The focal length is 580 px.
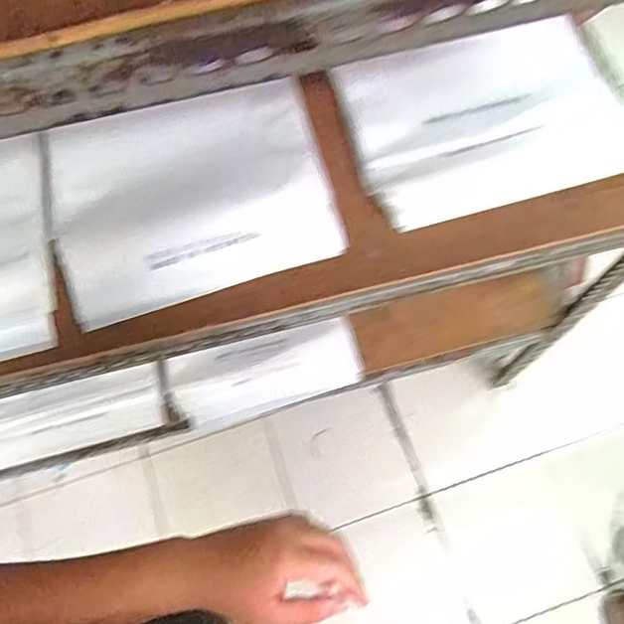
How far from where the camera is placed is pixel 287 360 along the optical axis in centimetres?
99.5

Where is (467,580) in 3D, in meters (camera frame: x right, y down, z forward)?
(0.345, 0.596, 1.285)

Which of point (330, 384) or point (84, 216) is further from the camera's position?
point (330, 384)

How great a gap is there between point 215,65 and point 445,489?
4.064 feet

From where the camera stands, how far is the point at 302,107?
2.421 ft

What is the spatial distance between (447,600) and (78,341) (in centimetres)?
103.2

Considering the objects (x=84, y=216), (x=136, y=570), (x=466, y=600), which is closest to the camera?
(x=136, y=570)

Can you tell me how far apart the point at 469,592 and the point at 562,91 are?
3.456ft

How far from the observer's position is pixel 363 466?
54.86 inches

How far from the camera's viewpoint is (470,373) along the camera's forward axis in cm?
144.0

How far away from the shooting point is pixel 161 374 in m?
0.989

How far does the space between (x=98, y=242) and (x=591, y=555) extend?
49.18 inches

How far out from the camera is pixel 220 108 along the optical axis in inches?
28.05

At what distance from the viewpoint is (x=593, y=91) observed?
700 mm

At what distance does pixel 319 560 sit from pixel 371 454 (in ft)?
3.116

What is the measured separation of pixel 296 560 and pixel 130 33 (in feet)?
1.280

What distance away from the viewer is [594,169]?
68.8 cm

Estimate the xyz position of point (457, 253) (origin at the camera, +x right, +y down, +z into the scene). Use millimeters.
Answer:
(171, -68, 681)

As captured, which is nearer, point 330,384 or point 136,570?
point 136,570

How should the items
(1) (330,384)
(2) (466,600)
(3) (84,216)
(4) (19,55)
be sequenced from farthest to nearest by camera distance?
(2) (466,600) > (1) (330,384) > (3) (84,216) > (4) (19,55)

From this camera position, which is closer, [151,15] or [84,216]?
[151,15]

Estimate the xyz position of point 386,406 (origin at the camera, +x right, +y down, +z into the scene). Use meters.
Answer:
(0.180, 0.230, 1.408)

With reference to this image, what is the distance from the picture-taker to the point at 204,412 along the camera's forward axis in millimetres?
991
